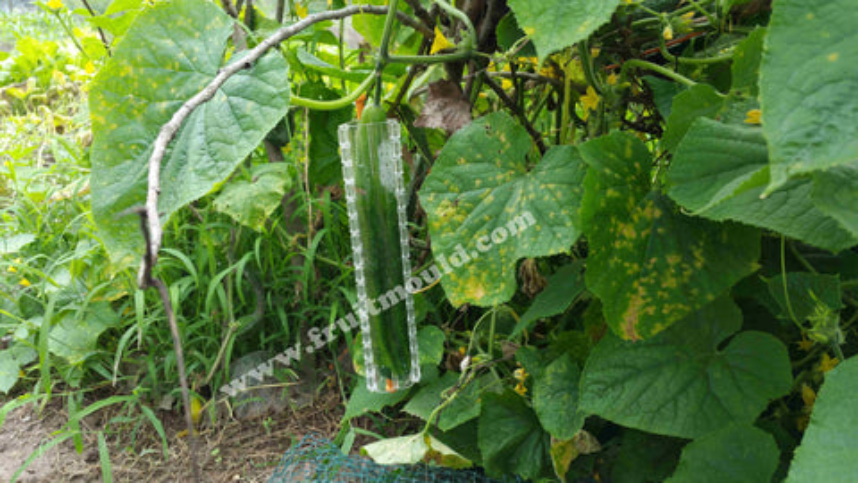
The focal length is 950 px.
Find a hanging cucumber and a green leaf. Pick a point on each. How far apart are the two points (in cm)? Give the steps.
Hanging cucumber: at (379, 249), depth ≈ 72.6 cm
Green leaf: at (687, 376), depth ≈ 74.7 cm
Difference across the image ≈ 26.0 cm
Depth difference = 74.7 − 72.6 = 2.1 cm
Distance = √(difference across the image² + depth difference²) = √(26.0² + 2.1²) = 26.1 cm
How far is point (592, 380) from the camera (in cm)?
76.4
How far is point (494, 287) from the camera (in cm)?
73.7
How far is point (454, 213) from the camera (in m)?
0.76
